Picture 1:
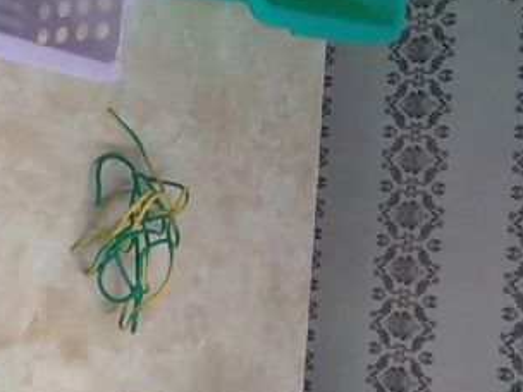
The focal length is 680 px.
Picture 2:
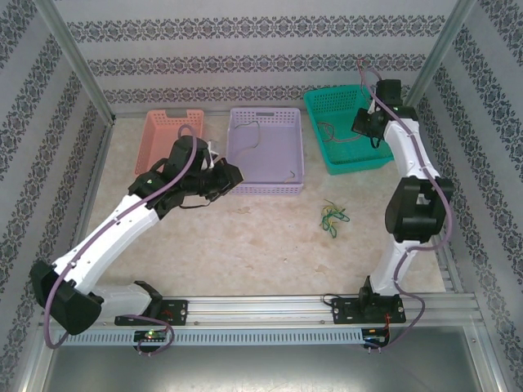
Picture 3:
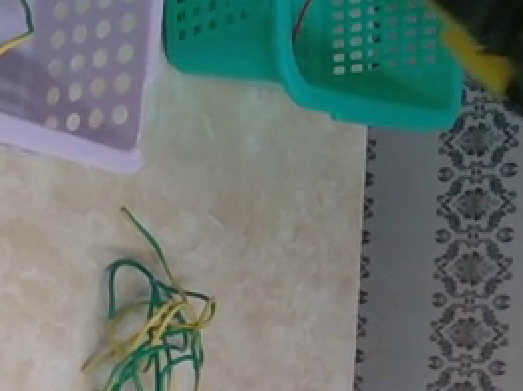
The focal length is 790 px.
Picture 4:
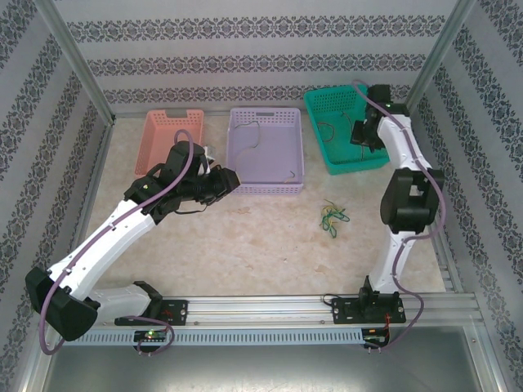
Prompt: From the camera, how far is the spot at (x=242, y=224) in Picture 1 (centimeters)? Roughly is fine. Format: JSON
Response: {"answer_cm": 60}

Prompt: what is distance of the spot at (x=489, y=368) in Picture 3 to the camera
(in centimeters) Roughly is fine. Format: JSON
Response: {"answer_cm": 74}

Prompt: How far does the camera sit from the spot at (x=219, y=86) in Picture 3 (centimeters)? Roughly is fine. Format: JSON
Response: {"answer_cm": 55}

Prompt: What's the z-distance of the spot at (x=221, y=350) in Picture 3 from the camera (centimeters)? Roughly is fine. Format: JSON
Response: {"answer_cm": 54}

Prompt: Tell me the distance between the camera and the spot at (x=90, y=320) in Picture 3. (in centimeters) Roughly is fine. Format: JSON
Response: {"answer_cm": 44}

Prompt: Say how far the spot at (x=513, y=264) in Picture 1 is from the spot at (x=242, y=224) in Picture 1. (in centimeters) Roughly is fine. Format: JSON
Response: {"answer_cm": 29}

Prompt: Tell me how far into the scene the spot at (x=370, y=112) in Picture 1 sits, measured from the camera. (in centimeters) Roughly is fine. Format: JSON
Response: {"answer_cm": 79}

